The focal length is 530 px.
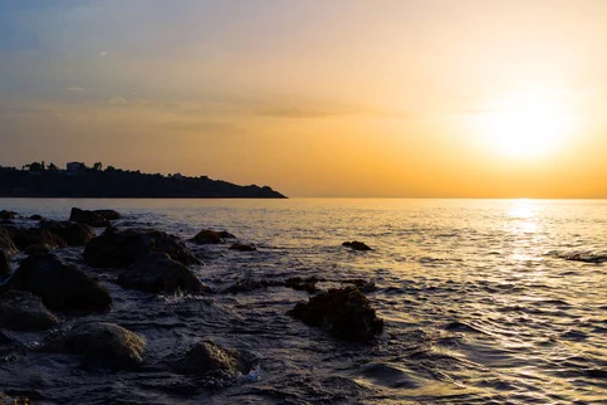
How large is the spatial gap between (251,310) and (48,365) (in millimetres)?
6849

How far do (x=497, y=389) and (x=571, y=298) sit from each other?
10.5 m

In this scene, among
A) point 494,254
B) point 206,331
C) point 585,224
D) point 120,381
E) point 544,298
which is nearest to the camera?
point 120,381

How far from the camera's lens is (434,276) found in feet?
74.7

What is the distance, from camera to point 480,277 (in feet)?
75.0

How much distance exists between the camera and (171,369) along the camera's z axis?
30.8 ft

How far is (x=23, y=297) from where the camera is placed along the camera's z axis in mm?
12430

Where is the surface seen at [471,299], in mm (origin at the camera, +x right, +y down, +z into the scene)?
(5486, 3187, 17376)

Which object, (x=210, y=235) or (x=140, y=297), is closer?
(x=140, y=297)

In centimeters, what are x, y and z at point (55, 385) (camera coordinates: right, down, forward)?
(-397, 294, 833)

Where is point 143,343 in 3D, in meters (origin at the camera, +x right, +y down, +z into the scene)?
(-3.25, 2.88, 10.64)

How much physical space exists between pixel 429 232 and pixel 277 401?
153 ft

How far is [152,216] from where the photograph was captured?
248ft

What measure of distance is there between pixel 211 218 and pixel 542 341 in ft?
226

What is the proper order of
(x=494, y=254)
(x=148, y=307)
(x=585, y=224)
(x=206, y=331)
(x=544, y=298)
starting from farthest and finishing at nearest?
(x=585, y=224) → (x=494, y=254) → (x=544, y=298) → (x=148, y=307) → (x=206, y=331)

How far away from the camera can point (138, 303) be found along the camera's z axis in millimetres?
15433

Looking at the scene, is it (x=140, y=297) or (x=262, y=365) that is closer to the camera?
(x=262, y=365)

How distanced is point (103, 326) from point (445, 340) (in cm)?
737

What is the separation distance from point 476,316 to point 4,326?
38.6ft

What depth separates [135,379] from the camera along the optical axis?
348 inches

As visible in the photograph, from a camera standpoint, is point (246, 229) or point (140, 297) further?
point (246, 229)

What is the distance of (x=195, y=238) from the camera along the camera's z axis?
38.2m

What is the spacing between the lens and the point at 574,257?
99.1 feet
